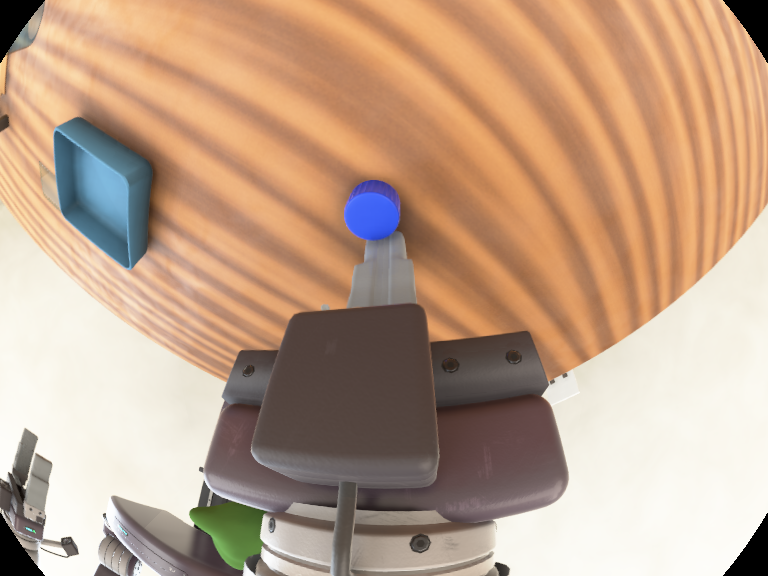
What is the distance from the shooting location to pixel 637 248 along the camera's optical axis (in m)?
0.142

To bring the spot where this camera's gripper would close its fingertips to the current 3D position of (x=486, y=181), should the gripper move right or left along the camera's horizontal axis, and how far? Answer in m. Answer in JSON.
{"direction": "right", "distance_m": 0.053}

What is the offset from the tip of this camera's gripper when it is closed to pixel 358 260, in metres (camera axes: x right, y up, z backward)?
(-0.019, -0.003, -0.017)

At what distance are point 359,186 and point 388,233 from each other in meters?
0.029

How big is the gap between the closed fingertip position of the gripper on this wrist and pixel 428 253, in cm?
2.7

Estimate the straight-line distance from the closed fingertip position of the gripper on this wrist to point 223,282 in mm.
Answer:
143

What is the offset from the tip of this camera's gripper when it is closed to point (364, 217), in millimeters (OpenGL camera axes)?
(-12, 14, 26)

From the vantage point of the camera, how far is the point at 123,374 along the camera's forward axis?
0.799 m

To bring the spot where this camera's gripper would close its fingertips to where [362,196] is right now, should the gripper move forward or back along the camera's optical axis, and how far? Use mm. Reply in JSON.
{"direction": "back", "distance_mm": 34}

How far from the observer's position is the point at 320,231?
159mm

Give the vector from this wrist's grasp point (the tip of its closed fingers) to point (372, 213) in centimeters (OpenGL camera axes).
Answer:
(-0.8, 1.6, 2.8)

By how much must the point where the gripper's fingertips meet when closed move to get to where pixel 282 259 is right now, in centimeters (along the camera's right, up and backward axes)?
(-7.3, -0.1, -2.0)

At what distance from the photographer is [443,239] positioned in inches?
6.21

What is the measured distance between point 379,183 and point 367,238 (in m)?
0.030

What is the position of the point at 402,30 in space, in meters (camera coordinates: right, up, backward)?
(0.008, 0.114, -0.079)

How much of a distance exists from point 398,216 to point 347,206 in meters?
0.026

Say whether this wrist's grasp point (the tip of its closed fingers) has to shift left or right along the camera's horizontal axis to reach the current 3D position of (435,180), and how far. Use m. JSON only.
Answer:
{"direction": "right", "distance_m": 0.025}

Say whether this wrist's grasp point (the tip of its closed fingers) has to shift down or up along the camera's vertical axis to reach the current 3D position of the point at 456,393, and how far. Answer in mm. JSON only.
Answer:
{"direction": "down", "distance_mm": 47}

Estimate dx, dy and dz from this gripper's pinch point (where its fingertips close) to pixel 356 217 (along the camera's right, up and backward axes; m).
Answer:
(-0.016, 0.014, 0.025)

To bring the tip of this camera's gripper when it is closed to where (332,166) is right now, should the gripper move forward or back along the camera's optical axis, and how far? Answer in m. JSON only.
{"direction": "back", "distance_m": 0.027}
